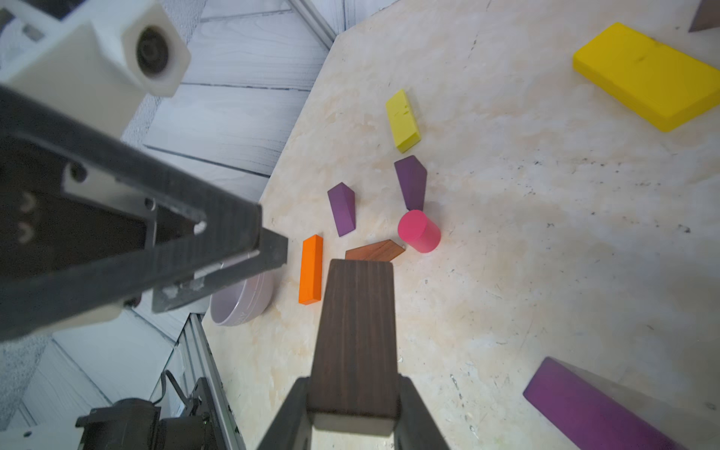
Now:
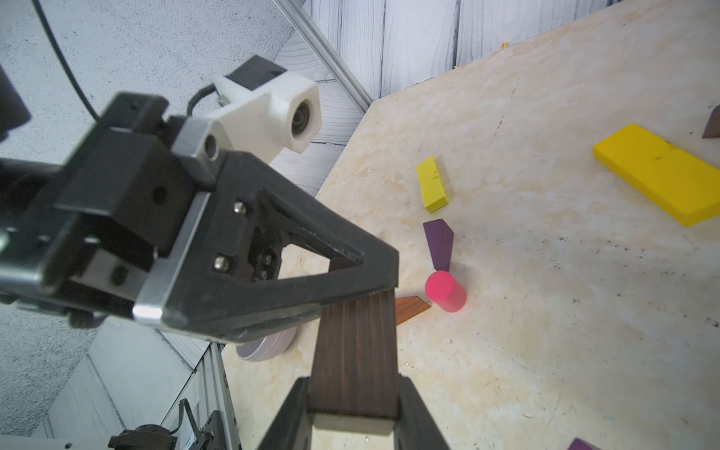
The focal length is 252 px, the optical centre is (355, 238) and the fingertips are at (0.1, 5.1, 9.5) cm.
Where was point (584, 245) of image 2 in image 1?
[560, 166]
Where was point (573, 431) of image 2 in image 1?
[544, 351]
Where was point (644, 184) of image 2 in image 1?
[624, 91]
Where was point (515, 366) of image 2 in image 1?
[489, 298]
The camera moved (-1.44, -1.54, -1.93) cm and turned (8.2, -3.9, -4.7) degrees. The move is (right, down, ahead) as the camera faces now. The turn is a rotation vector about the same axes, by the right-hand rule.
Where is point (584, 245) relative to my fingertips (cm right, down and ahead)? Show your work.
In image 1: (560, 166)
Lens distortion: small, but non-square pixels can throw off triangulation
Depth ≈ 20.4 cm
Right of the camera = (x - centre x) · depth / focal length = (584 - 355) · 20.4 / 252 = 18.5 cm
Down from the camera = (y - centre y) · depth / focal length = (245 - 238) · 20.4 / 252 = 0.6 cm
Offset = (right, down, depth) - fingertips = (18.5, 0.6, 20.4) - (0.1, 5.1, 9.5) = (18.4, -4.5, 10.9) cm
Between the fingers? no
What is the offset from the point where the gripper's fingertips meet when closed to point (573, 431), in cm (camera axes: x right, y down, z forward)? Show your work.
In image 1: (544, 351)
Lens distortion: small
With the camera's turn undone = (544, 351) rotated by (-8.2, 3.9, 4.7) degrees = (578, 425)
Shift in y = 425 - 431 = -6 px, too small to triangulate
Depth ≈ 16.2 cm
Right of the camera ≈ 14.1 cm
Down from the camera ≈ 11.6 cm
Offset = (right, down, depth) - fingertips = (14.1, 11.6, 16.2) - (0.1, 5.1, 9.5) = (14.0, 6.5, 6.7) cm
Between the fingers? no
